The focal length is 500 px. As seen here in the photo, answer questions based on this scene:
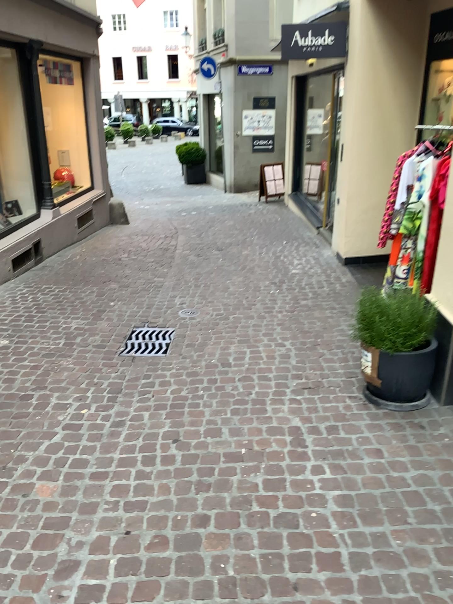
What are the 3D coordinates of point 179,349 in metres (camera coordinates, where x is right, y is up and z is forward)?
(-0.37, -0.43, 3.98)

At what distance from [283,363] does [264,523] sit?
5.40 ft

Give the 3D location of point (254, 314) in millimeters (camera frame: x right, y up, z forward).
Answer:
(273, -172, 4680)

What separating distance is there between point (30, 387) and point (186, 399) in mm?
1041

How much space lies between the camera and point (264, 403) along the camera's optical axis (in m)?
3.10

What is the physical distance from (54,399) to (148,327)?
136cm

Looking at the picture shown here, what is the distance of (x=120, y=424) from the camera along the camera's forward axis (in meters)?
2.89

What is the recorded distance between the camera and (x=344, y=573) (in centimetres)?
185

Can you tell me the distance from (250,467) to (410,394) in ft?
3.53

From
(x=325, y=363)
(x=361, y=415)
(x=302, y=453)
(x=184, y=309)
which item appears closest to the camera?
(x=302, y=453)

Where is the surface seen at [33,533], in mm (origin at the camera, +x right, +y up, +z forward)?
(-797, -985, 2076)

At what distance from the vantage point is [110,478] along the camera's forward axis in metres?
2.41

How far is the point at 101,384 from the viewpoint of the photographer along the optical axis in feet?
11.1

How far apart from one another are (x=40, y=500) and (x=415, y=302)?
229 centimetres

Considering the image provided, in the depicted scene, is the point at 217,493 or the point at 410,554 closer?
the point at 410,554

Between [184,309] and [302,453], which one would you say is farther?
[184,309]

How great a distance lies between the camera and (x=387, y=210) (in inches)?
137

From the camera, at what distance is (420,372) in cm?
286

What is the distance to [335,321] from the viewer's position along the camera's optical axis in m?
4.40

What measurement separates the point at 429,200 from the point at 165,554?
8.58 feet

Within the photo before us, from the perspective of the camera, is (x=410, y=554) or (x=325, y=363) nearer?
(x=410, y=554)

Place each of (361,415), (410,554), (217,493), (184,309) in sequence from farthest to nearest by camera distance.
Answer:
1. (184,309)
2. (361,415)
3. (217,493)
4. (410,554)

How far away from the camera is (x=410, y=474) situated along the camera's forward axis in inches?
93.5
